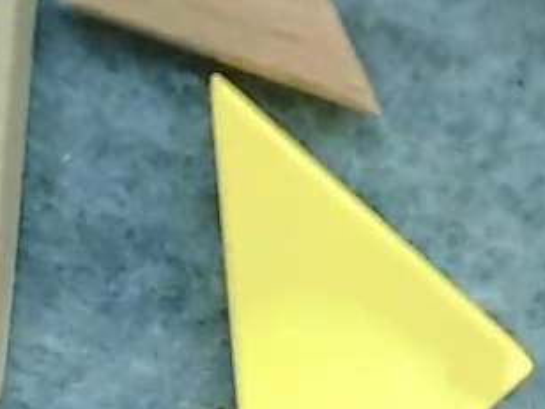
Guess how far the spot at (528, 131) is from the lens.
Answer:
0.127 metres
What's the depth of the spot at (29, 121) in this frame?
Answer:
0.129 metres
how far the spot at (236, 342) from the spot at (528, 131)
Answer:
0.057 metres
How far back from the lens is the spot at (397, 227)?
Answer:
0.131 metres
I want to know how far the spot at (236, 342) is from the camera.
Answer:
0.127 metres
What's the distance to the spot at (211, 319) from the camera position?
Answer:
0.136 metres
